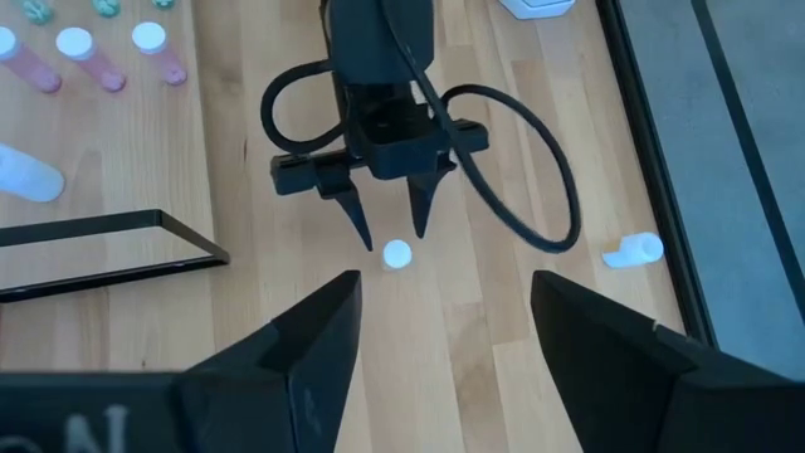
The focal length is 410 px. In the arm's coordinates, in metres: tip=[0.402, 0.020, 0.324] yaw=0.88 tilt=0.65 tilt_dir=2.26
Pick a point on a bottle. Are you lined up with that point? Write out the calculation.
Bottle: pixel (32, 180)
Where the gripper would land if lowered vertically: (367, 327)
Error right in the picture ≈ -0.285 m
Error up in the picture ≈ 0.112 m
Picture right, in the arm's axes = (cos(yaw), sin(yaw)) = (cos(0.88), sin(0.88)) = (0.637, 0.771)
Picture up, in the arm's axes = (-sin(yaw), cos(yaw)) = (-0.771, 0.637)
Move = error right · picture right + error up · picture up = -0.285 · (0.637, 0.771) + 0.112 · (-0.771, 0.637) = (-0.268, -0.148) m
New position = tip + move = (0.402, 0.020) + (-0.268, -0.148) = (0.134, -0.128) m
Length of the move = √((-0.268)² + (-0.148)²) = 0.306 m
Lined up (within 0.02 m)? 0.306 ≥ 0.02, so no
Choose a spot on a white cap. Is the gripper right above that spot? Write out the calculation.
White cap: pixel (149, 37)
Where the gripper would land if lowered vertically: (367, 327)
Error right in the picture ≈ -0.201 m
Error up in the picture ≈ 0.236 m
Picture right, in the arm's axes = (cos(yaw), sin(yaw)) = (cos(0.88), sin(0.88)) = (0.637, 0.771)
Picture up, in the arm's axes = (-sin(yaw), cos(yaw)) = (-0.771, 0.637)
Move = error right · picture right + error up · picture up = -0.201 · (0.637, 0.771) + 0.236 · (-0.771, 0.637) = (-0.310, -0.005) m
New position = tip + move = (0.402, 0.020) + (-0.310, -0.005) = (0.092, 0.015) m
Length of the move = √((-0.310)² + (-0.005)²) = 0.310 m
Lined up (within 0.02 m)? 0.310 ≥ 0.02, so no
